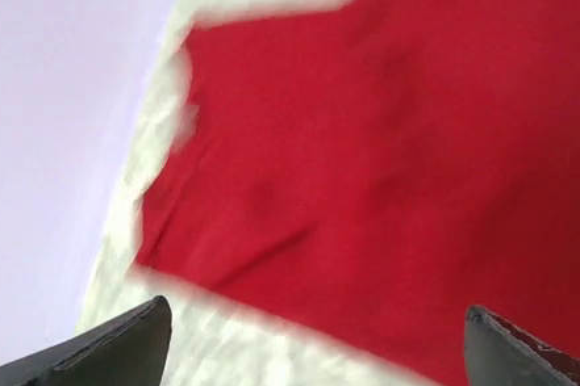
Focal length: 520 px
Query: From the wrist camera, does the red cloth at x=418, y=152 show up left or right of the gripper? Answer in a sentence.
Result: The red cloth at x=418, y=152 lies to the gripper's right.
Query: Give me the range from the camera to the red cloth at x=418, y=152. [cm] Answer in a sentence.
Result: The picture puts the red cloth at x=418, y=152 at a depth of 31.7 centimetres.
